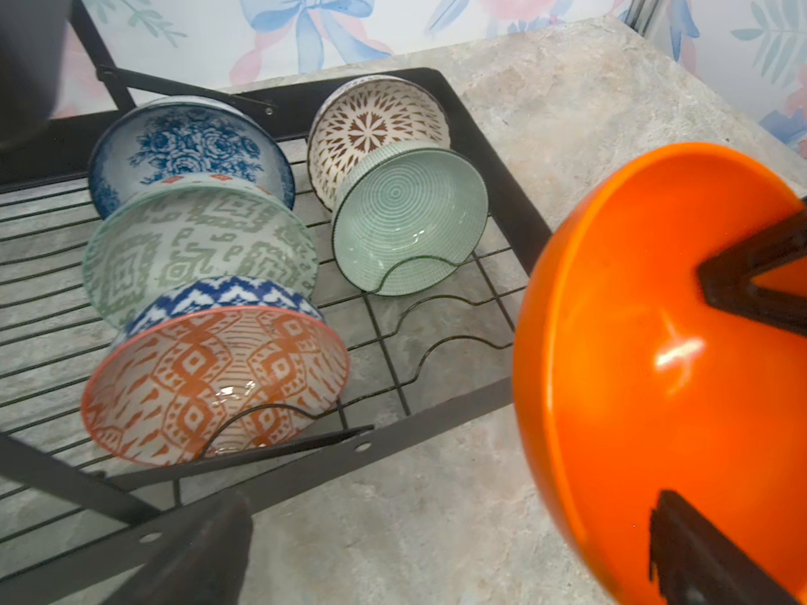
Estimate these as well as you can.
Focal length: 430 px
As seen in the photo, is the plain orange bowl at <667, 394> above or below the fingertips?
above
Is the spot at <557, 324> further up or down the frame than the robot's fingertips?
up
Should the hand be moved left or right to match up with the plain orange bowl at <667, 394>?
right
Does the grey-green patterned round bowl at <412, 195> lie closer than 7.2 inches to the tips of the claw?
no
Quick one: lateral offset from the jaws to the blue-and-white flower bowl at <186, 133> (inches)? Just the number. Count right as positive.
-7.1
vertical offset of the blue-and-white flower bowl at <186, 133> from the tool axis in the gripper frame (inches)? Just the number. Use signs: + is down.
-1.2
